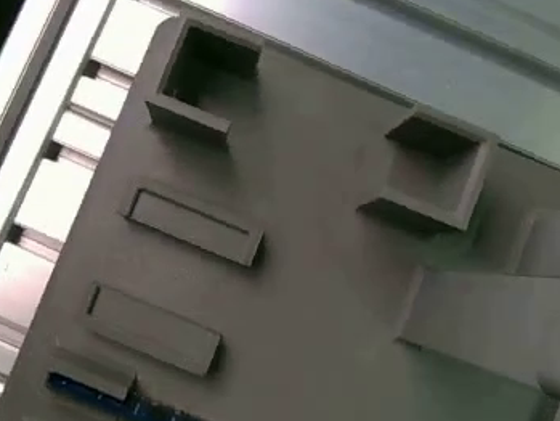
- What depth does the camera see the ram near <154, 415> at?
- approximately 9.6 in
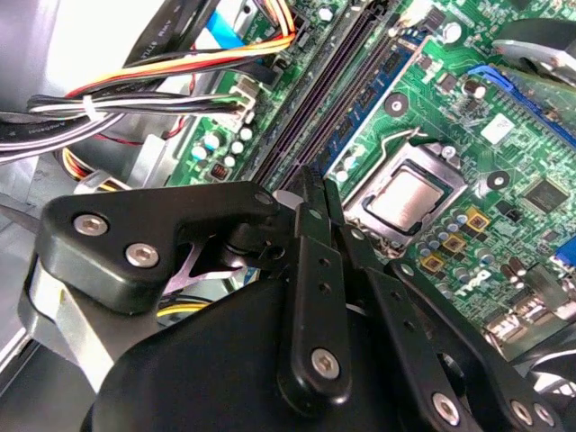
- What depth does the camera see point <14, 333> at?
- approximately 6.5 in
